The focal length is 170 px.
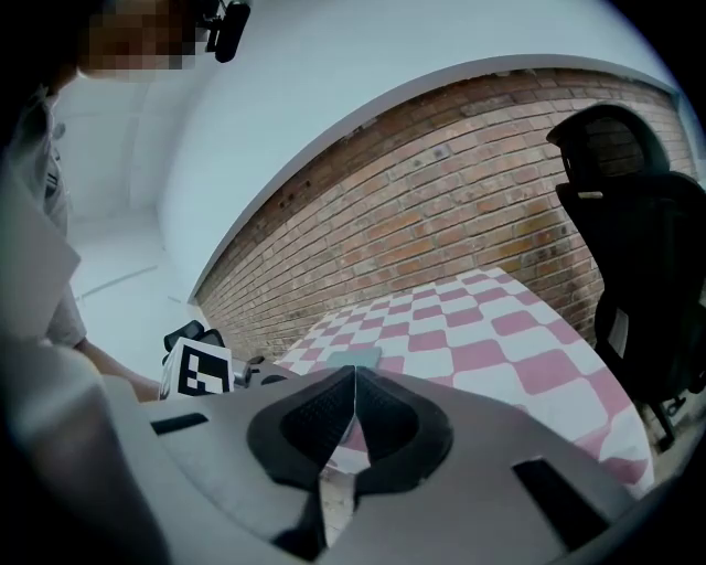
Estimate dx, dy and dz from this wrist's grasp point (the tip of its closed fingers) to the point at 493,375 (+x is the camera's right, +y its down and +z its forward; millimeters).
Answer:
(208, 80, 76)

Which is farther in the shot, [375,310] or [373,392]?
[375,310]

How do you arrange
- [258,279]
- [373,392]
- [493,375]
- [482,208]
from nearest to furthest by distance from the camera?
1. [373,392]
2. [493,375]
3. [482,208]
4. [258,279]

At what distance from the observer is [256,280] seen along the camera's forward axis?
1060 millimetres

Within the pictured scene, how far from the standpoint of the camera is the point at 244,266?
1.074m

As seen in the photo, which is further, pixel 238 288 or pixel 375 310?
pixel 238 288

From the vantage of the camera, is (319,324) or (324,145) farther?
(319,324)

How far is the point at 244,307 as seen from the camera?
1.255 meters

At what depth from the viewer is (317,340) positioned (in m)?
0.592

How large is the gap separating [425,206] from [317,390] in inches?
25.28

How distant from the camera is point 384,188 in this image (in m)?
0.580

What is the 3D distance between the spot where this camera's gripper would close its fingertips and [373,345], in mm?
327

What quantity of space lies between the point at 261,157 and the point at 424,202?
2.356 feet

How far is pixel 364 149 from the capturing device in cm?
55.0

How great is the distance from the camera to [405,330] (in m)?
0.414

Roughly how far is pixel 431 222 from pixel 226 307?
6.069 ft

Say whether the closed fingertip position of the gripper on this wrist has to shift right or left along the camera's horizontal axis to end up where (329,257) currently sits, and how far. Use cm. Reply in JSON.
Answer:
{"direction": "left", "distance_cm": 11.6}

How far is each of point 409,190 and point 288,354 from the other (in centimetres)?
75.3

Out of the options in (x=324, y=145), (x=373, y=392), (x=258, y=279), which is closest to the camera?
(x=373, y=392)

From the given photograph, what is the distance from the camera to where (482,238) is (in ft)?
1.653

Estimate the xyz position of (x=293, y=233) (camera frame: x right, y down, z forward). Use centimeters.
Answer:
(-31.5, -26.1, 80.9)

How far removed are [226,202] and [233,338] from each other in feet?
5.083

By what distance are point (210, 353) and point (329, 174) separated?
2.432 ft

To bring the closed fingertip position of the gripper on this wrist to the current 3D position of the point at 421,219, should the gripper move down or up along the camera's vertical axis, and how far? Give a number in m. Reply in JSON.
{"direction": "up", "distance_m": 0.293}

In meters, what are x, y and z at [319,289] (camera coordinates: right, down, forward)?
(-0.188, 0.029, 0.861)

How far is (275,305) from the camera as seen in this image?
1.059 meters

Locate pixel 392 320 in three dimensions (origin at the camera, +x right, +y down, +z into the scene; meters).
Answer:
(0.113, 0.112, 0.498)
